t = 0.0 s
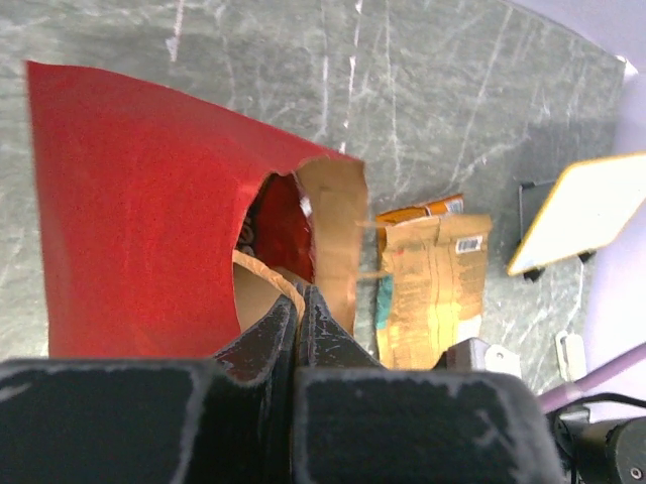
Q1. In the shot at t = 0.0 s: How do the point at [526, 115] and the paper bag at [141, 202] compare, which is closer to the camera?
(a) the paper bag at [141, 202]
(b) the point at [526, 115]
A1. (a) the paper bag at [141, 202]

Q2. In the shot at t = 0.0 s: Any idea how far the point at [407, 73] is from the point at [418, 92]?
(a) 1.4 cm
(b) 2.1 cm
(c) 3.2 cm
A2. (c) 3.2 cm

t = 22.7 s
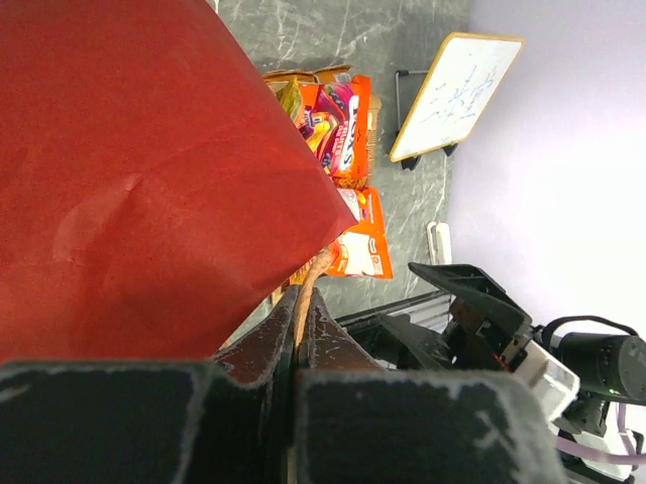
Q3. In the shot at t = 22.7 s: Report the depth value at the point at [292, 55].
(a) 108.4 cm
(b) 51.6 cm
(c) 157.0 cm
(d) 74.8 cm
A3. (b) 51.6 cm

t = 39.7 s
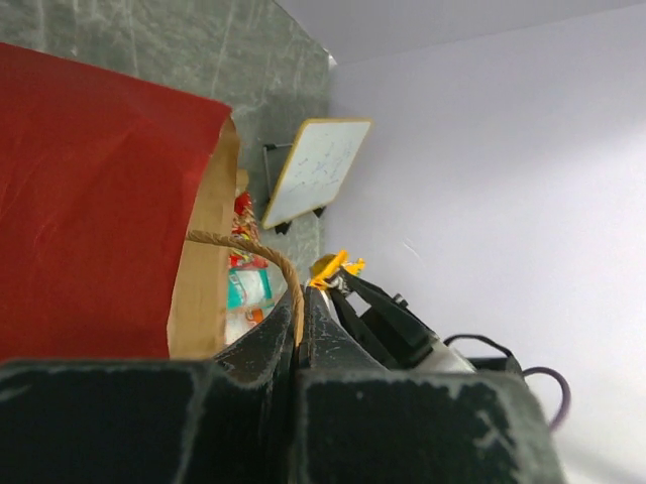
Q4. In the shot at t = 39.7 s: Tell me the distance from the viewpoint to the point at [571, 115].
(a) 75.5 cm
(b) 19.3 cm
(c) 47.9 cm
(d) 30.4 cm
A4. (a) 75.5 cm

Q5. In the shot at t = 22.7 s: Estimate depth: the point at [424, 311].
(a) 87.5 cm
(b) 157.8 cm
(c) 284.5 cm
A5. (a) 87.5 cm

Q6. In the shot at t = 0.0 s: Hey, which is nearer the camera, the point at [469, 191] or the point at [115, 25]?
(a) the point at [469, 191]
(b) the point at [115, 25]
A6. (b) the point at [115, 25]

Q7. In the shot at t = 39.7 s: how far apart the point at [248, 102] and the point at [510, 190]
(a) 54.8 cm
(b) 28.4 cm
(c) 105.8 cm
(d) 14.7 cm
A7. (a) 54.8 cm

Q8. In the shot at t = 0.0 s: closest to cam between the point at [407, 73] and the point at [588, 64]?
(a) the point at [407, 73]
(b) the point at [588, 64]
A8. (a) the point at [407, 73]

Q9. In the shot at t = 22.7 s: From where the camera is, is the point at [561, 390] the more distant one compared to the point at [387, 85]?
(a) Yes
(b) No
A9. (b) No

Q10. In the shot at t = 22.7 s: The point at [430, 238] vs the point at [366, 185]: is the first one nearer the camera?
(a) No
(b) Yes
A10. (a) No

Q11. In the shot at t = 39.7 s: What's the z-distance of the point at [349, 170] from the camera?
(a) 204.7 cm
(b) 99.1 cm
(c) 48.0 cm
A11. (b) 99.1 cm

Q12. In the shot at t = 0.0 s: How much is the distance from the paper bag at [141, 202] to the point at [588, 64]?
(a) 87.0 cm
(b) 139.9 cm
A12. (a) 87.0 cm

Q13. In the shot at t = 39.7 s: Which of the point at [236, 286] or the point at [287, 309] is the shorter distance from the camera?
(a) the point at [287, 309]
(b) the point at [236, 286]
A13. (a) the point at [287, 309]

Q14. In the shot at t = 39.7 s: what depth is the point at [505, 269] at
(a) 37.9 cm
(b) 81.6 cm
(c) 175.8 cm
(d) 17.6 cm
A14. (b) 81.6 cm

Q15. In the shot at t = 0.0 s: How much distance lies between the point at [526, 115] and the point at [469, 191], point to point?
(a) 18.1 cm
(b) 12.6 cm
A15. (a) 18.1 cm

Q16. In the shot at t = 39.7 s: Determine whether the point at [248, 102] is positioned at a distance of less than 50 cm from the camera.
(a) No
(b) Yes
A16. (a) No

